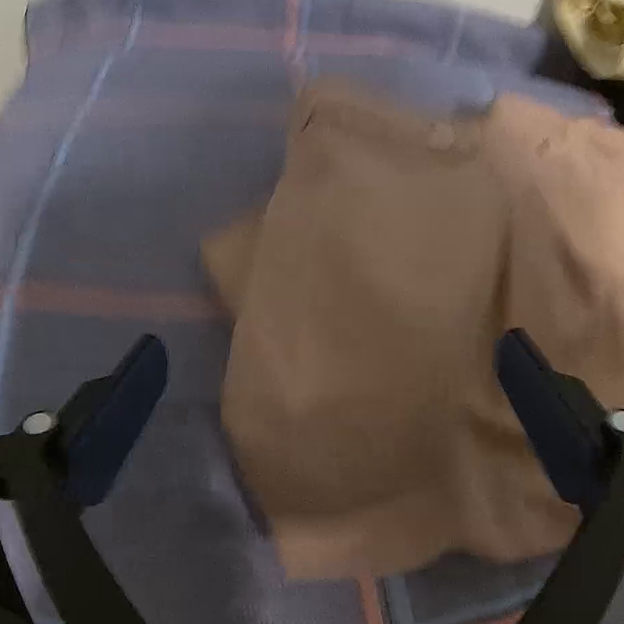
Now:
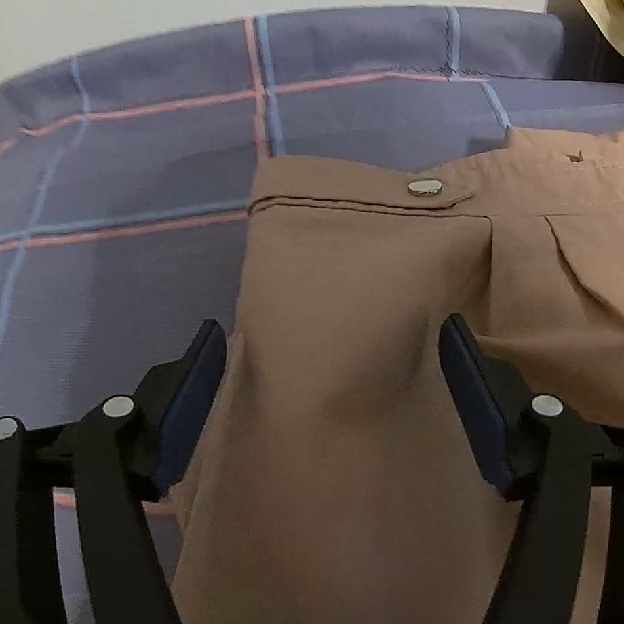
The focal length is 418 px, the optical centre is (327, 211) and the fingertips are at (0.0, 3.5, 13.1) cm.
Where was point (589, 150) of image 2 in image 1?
[557, 127]
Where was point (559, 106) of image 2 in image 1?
[535, 94]
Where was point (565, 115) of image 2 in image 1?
[539, 100]
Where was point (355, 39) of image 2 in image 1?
[378, 15]
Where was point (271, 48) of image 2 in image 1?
[312, 4]
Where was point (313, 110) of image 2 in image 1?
[337, 60]
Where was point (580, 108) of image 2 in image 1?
[552, 99]
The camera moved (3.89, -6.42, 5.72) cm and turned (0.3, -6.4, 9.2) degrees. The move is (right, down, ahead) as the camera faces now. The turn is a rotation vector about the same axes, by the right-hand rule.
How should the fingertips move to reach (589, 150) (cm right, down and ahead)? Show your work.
Match in image 1: (557, 127)
Lens distortion: too large to triangulate
Depth by eye: about 19.6 cm
Right of the camera: about 14.4 cm
Down from the camera: about -3.3 cm
Offset = (right, down, depth) - fingertips = (14.4, -3.3, 19.6) - (0.0, 3.5, 13.1) = (14.4, -6.8, 6.5) cm
Would the fingertips close on that exact spot? no
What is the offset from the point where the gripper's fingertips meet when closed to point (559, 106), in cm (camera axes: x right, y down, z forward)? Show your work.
Match in image 1: (535, 94)
Lens distortion: too large to triangulate
Depth by eye: about 27.6 cm
Right of the camera: about 17.6 cm
Down from the camera: about -8.0 cm
Offset = (right, down, depth) - fingertips = (17.6, -8.0, 27.6) - (0.0, 3.5, 13.1) = (17.6, -11.5, 14.5) cm
Would the fingertips close on that exact spot? no
